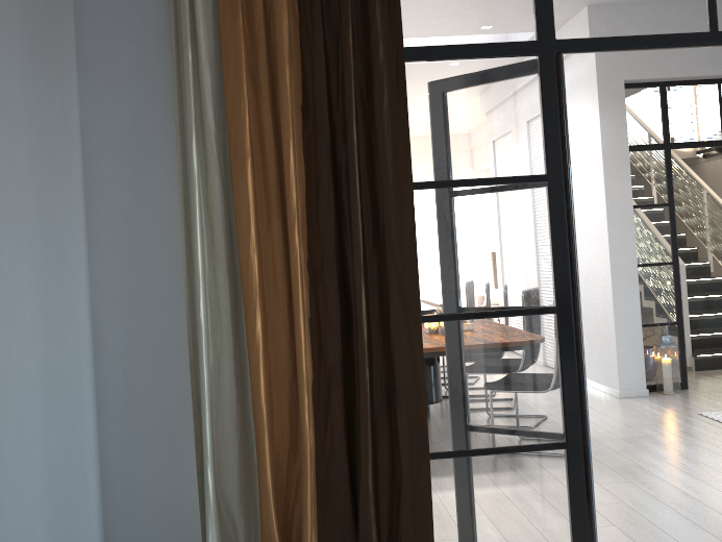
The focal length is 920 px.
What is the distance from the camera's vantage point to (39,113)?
268 centimetres

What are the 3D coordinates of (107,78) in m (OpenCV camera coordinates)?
(-0.90, -0.68, 3.24)

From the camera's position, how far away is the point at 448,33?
3.56 meters

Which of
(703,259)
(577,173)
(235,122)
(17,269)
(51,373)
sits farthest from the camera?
(703,259)

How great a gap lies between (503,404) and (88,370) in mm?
1555

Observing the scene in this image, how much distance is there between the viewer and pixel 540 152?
11.8 ft

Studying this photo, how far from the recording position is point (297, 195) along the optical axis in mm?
3227

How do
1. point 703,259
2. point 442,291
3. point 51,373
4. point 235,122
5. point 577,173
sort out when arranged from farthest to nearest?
point 703,259
point 577,173
point 442,291
point 235,122
point 51,373

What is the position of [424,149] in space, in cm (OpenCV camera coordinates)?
(25, -47, 356)

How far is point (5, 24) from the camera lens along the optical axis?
7.85 feet

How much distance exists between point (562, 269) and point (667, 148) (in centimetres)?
502

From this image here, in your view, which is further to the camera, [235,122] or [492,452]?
[492,452]

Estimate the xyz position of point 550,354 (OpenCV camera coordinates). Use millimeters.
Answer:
(734, 323, 3605)

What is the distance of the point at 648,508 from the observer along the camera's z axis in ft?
15.4

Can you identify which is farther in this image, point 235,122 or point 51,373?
point 235,122

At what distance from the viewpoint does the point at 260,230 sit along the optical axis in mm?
3220

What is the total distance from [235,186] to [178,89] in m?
0.41

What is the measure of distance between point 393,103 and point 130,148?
943mm

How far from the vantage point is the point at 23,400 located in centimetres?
238

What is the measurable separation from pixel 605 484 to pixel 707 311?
5.40 m

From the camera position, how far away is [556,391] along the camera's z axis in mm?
3609

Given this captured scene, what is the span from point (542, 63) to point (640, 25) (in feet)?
1.40

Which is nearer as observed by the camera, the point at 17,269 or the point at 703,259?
the point at 17,269
